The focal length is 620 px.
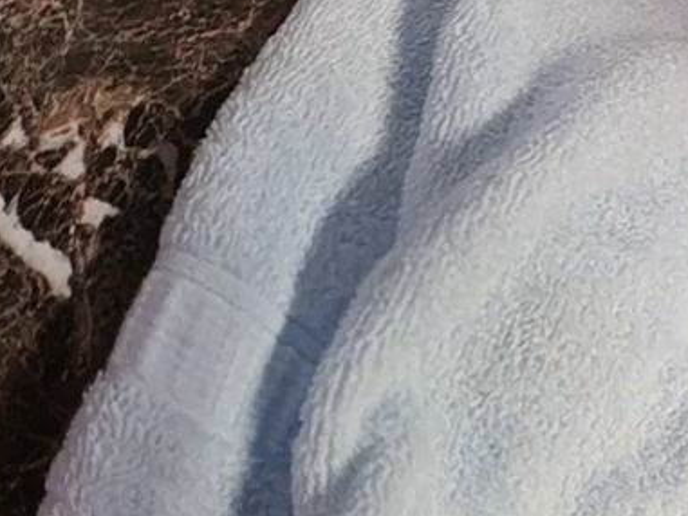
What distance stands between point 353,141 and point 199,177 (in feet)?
0.10

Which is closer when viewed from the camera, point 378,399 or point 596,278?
point 378,399

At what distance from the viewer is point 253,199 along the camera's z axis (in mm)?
106

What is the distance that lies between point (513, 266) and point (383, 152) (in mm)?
33

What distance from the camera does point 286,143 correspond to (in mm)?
111

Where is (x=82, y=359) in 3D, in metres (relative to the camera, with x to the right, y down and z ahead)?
(-0.049, 0.018, 0.107)

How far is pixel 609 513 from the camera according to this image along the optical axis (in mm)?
116

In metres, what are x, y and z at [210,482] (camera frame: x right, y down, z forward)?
(-0.022, 0.035, 0.092)

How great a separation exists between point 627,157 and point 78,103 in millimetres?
120

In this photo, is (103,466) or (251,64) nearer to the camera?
(103,466)

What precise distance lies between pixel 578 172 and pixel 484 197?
0.03 meters

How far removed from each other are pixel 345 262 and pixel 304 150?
0.072 ft

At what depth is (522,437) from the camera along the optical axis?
0.11m

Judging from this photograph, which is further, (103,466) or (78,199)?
(78,199)

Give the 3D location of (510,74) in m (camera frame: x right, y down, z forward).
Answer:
(0.035, -0.040, 0.125)

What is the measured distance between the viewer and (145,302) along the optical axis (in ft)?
0.31

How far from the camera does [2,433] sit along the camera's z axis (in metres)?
0.10

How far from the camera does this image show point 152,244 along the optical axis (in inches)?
4.54

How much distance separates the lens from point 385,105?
121 millimetres

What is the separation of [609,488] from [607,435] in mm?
12

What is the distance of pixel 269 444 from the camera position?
0.329ft
